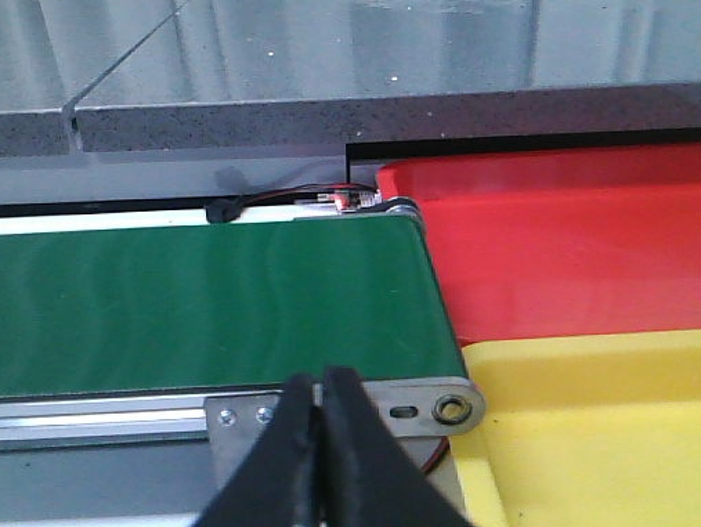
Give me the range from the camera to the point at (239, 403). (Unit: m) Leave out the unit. 0.283
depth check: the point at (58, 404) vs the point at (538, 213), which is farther point at (538, 213)
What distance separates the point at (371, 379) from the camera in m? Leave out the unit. 0.285
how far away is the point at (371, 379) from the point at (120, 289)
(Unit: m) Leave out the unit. 0.147
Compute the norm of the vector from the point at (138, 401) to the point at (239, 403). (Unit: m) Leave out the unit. 0.042
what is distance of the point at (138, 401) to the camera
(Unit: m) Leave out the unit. 0.281
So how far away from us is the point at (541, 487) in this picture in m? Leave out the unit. 0.322
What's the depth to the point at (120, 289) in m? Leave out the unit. 0.349
